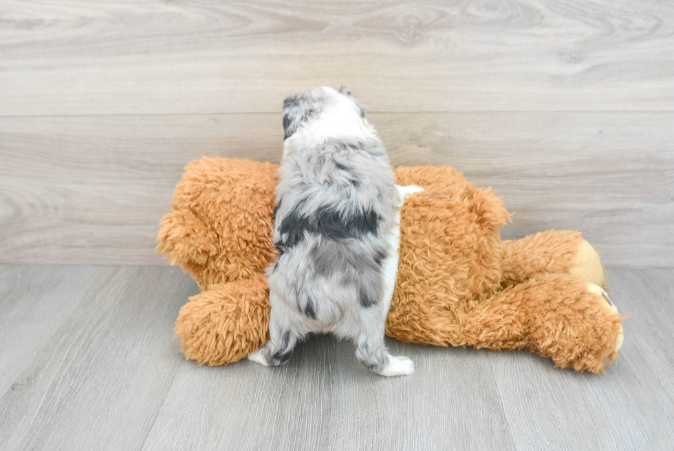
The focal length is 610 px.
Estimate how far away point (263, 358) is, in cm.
74.5
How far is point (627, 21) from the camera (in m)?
0.811
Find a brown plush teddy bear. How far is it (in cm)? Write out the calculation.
Location: (428, 272)
Edges: (160, 241), (614, 306)
Size in the image = √((614 − 160)² + (306 − 241)²) = 459 px
Actual size ≈ 56.4 cm
Distance from the camera = focal length × actual size ÷ size in the image = 610 × 56.4 ÷ 459 = 75.0 cm
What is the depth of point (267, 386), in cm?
72.1
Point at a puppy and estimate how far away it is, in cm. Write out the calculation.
Location: (333, 232)
Edges: (329, 87), (364, 364)
Size in the image = √((364 − 329)² + (364 − 87)²) = 279 px
Actual size ≈ 31.3 cm
Distance from the camera = focal length × actual size ÷ size in the image = 610 × 31.3 ÷ 279 = 68.4 cm
